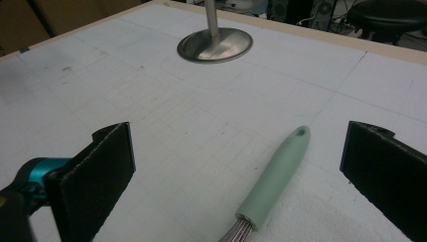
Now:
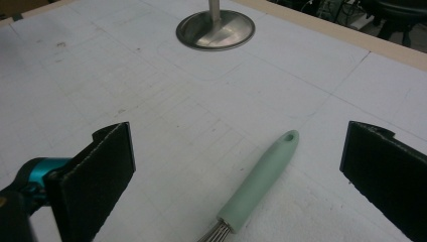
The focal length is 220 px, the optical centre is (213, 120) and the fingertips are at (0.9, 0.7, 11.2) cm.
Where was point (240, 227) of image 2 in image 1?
[261, 225]
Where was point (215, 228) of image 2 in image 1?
[235, 226]
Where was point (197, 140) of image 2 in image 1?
[207, 144]
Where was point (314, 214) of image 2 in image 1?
[338, 206]
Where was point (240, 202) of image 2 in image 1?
[258, 197]
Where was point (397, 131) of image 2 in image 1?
[407, 121]
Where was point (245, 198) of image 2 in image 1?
[263, 193]
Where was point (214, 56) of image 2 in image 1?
[215, 68]
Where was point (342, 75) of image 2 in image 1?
[343, 74]
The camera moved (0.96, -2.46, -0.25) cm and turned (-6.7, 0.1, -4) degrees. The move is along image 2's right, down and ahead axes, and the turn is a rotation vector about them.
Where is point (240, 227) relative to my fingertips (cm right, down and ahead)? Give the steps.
Match in image 1: (261, 225)
Lens distortion: small
With the camera's turn undone = (261, 225) rotated by (6.7, -0.1, 4) degrees = (252, 198)
Shift in y = 198 − 227 = -29 px
Pixels from centre = 198 − 120 = 78 px
Depth = (focal length × move down − pixels from centre × move ahead) ÷ shift = (220 × (-2.46) − 78 × (-0.25)) ÷ (-29) = (-541.2 − (-19.5)) ÷ (-29) = -521.7 ÷ (-29) = 18.0 cm
Right of the camera = (x − centre x) × depth ÷ focal length = (240 − 213) × 18.0 ÷ 220 = 2.2 cm
Down from the camera = (y − centre y) × depth ÷ focal length = (227 − 120) × 18.0 ÷ 220 = 8.8 cm
From the fingertips = (right, down, depth) − fingertips = (2.2, 8.8, 18.0) − (0.9, 0.7, 11.2) = (1.3, 8.1, 6.8) cm
Is that point where the fingertips would close? no
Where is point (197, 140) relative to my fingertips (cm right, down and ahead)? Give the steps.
Match in image 1: (207, 144)
Lens distortion: small
With the camera's turn undone = (207, 144) rotated by (6.7, -0.1, 4) degrees = (206, 118)
Shift in y = 118 − 140 = -22 px
Pixels from centre = 118 − 120 = -2 px
Depth = (focal length × move down − pixels from centre × move ahead) ÷ shift = (220 × (-2.46) − (-2) × (-0.25)) ÷ (-22) = (-541.2 − 0.5) ÷ (-22) = -541.7 ÷ (-22) = 24.6 cm
Right of the camera = (x − centre x) × depth ÷ focal length = (197 − 213) × 24.6 ÷ 220 = -1.8 cm
Down from the camera = (y − centre y) × depth ÷ focal length = (140 − 120) × 24.6 ÷ 220 = 2.2 cm
From the fingertips = (right, down, depth) − fingertips = (-1.8, 2.2, 24.6) − (0.9, 0.7, 11.2) = (-2.7, 1.5, 13.4) cm
Is that point where the fingertips would close? no
